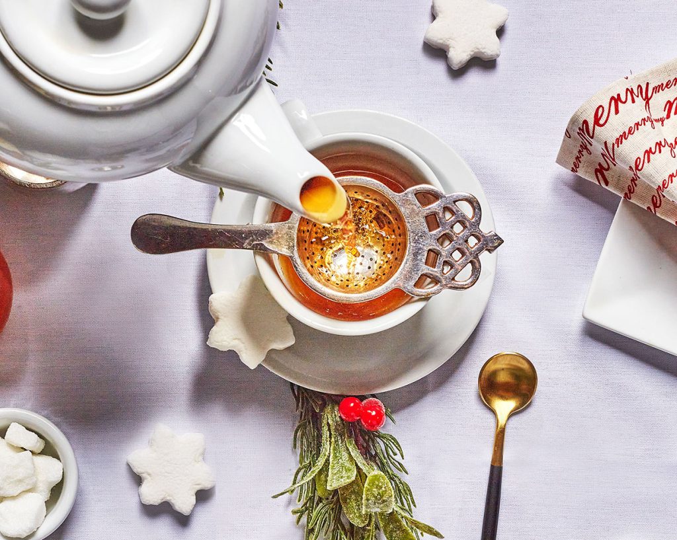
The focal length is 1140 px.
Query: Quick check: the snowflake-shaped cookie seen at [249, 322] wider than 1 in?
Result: yes
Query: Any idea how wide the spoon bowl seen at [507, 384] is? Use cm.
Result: The span of the spoon bowl seen at [507, 384] from edge to edge is 3.1 cm.
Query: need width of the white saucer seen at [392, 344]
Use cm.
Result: Edge to edge, the white saucer seen at [392, 344] spans 14.2 cm.
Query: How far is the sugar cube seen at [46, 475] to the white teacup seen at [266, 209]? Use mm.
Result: As the crow flies, the sugar cube seen at [46, 475] to the white teacup seen at [266, 209] is 178 mm.
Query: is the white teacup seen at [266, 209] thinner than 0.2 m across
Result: yes
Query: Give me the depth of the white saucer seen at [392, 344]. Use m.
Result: The estimated depth of the white saucer seen at [392, 344] from the camera is 0.576 m.
